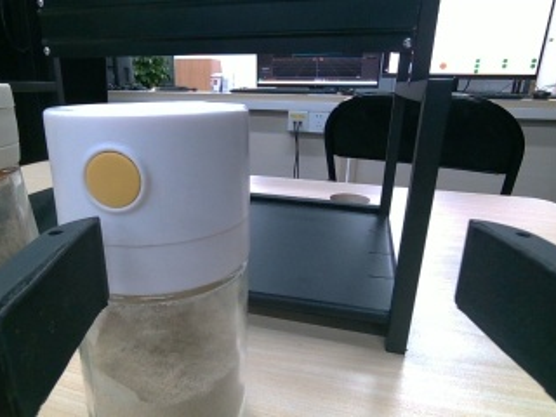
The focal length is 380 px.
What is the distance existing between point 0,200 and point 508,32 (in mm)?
1912

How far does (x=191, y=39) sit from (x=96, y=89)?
1.391 metres

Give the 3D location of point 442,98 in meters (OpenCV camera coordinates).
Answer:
(0.066, -0.045, 0.158)

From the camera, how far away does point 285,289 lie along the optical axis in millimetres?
231

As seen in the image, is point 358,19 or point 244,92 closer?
point 358,19

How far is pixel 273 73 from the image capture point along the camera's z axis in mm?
1906

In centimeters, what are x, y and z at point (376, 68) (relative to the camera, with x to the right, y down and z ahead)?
(46.2, -66.3, 182.9)

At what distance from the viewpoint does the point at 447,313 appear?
246 mm

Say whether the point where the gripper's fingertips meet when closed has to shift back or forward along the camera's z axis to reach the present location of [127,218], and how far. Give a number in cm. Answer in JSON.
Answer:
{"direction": "back", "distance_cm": 2.6}

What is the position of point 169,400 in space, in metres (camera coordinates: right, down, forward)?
(-0.033, 0.059, 0.112)

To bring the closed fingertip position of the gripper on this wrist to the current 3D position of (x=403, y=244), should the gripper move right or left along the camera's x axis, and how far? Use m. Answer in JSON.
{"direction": "right", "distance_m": 0.059}

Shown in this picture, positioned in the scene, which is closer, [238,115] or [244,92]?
[238,115]

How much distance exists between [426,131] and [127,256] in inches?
5.19

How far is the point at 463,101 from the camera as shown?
33.37 inches

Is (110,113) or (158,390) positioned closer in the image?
(110,113)

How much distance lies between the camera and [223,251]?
10.1 centimetres

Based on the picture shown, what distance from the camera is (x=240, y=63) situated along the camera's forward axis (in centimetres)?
345.5

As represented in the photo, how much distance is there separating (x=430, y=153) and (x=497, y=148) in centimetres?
83.6

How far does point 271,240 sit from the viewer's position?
304 millimetres

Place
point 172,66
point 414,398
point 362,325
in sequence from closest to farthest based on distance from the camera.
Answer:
point 414,398 → point 362,325 → point 172,66

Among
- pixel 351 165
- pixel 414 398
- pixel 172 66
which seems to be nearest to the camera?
pixel 414 398

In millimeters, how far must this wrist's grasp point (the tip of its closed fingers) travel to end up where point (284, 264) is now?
154

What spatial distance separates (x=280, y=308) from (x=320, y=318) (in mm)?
28

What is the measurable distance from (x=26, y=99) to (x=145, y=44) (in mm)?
1383

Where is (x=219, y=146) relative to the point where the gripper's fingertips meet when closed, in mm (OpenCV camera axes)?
(-14, -21, -21)

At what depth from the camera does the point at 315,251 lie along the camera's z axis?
28.7cm

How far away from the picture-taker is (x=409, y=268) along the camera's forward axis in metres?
0.186
